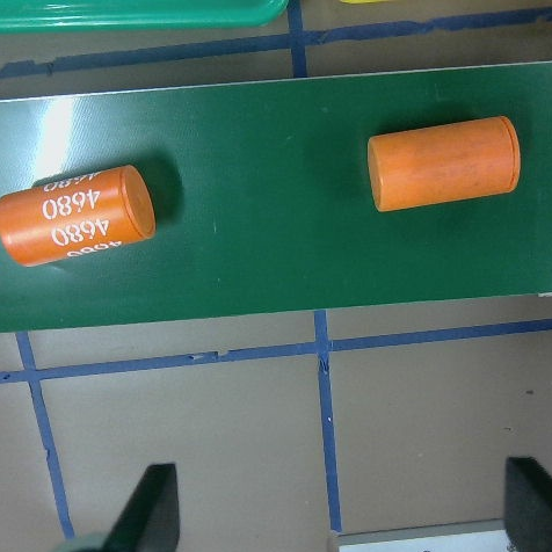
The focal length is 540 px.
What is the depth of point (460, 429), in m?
0.48
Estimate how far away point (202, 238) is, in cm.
35.3
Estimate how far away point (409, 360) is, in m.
0.46
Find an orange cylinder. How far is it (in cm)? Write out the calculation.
Pixel: (99, 211)
Edge pixels: (66, 180), (83, 255)
Span in pixels = √((83 - 66)² + (255 - 180)²) = 77 px
Real span ≈ 4.6 cm
Depth = focal length × real span / span in pixels = 540 × 4.6 / 77 = 32.3 cm
